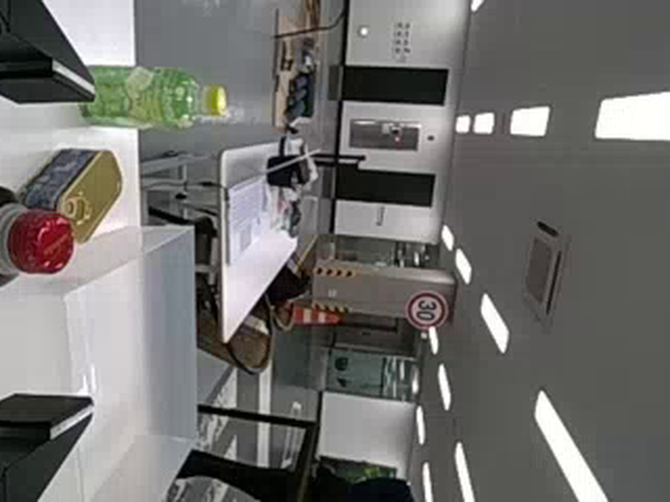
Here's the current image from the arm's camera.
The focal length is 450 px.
Can you tell how much farther the camera is from point 419,312 than from point 637,76? Report lengths in m. Answer in a sentence.
Answer: The depth gap between point 637,76 and the farther point 419,312 is 2.11m.
how far between point 562,318 and point 572,275
Report lengths in m. Tell me briefly.
Answer: Point 572,275 lies at a distance from point 562,318 of about 0.40m.
Depth of point 562,318 from the viewer? Report lengths in m. Tell me briefly.
Answer: In this image, the depth of point 562,318 is roughly 3.89m.
What's the depth to point 528,450? Report lengths in m. Tell me briefly.
Answer: Point 528,450 appears at a camera distance of 4.33m.
depth of point 566,406
Report lengths in m. Tell me briefly.
Answer: The photo places point 566,406 at a depth of 3.67m.
distance from point 581,390 to point 419,312? Report lengths in m. Answer in a sentence.
Answer: The direct distance between point 581,390 and point 419,312 works out to 1.97m.
Tell me the distance from the viewpoint to point 572,275. Report lengths in m. Tell me briefly.
Answer: Judging by eye, point 572,275 is 3.76m from the camera.
